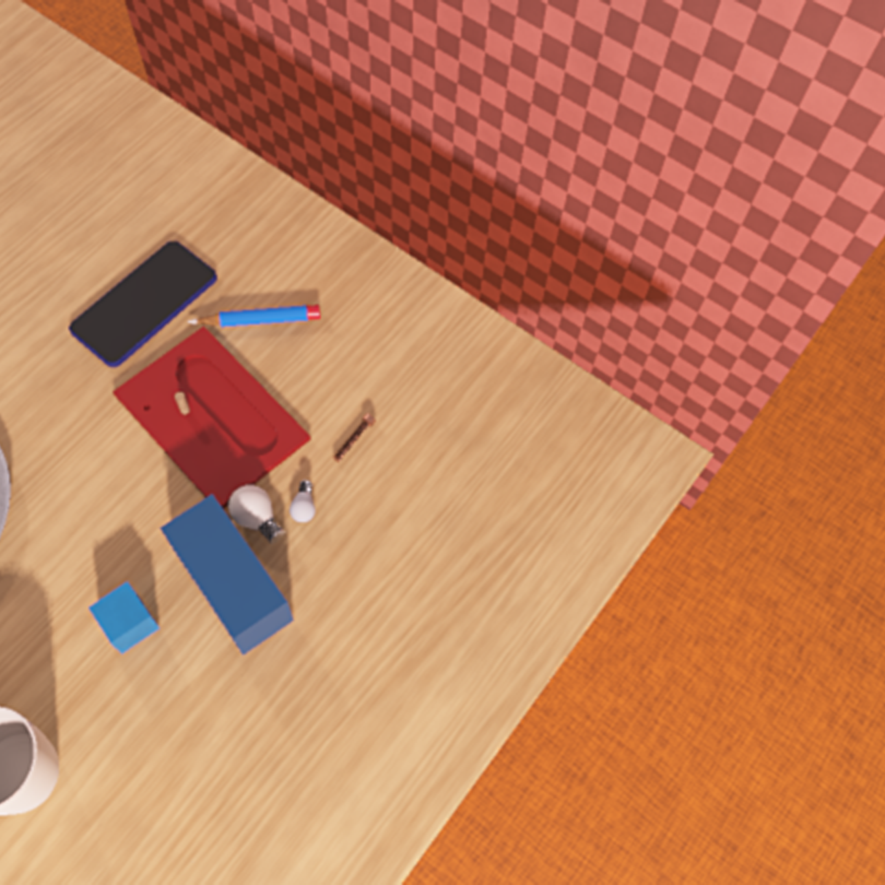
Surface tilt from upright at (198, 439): 90°
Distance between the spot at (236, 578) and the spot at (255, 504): 3.0 inches
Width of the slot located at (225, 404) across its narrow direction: 1.5 inches
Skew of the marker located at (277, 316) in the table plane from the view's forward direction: 79°
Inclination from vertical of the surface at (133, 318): 90°
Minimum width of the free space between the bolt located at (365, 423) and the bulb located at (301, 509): 1.3 inches
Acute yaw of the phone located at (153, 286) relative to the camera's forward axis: 35°
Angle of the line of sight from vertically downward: 26°
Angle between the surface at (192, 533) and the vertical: 90°
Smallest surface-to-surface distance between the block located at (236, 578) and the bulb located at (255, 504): 0.2 inches
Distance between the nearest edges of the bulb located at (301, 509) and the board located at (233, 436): 1.2 inches
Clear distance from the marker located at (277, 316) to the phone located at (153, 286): 0.6 inches
